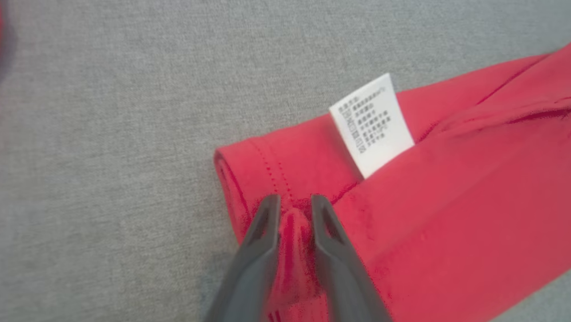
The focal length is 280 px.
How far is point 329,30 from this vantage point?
16.5cm

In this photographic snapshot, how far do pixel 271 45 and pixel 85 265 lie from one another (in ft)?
0.42

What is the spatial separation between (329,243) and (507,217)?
0.397 feet

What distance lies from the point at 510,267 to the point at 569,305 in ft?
0.24

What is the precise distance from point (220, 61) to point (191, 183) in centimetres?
6.3

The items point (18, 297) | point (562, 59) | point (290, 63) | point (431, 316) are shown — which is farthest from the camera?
point (562, 59)

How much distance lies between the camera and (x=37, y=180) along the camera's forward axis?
0.365 ft

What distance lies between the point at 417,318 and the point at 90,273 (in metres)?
0.13

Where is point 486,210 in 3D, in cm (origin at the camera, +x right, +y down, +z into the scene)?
(10.2, 2.5, 13.8)

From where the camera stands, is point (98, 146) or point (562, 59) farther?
point (562, 59)

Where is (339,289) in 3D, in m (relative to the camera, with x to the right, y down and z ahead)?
(0.013, 0.030, 0.066)

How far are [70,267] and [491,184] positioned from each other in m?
0.19

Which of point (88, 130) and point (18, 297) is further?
point (88, 130)

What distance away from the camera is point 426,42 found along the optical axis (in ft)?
0.59

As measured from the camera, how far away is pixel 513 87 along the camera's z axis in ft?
0.51

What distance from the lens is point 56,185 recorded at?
4.41 inches

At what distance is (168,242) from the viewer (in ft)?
0.37

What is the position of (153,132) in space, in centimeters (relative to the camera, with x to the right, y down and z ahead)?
(-5.7, -1.2, 12.5)

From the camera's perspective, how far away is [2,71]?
12.2 cm

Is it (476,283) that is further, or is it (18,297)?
(476,283)

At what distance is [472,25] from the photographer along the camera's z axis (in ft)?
0.65

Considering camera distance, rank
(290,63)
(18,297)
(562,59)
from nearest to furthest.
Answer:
1. (18,297)
2. (290,63)
3. (562,59)

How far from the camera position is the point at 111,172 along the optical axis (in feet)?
0.38
